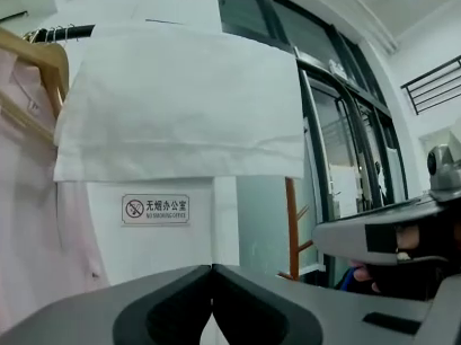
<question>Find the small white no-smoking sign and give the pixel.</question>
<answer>column 157, row 209</answer>
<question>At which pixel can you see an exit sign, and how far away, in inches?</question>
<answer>Not in frame.</answer>
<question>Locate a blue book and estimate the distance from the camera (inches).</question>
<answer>No blue book in this image.</answer>
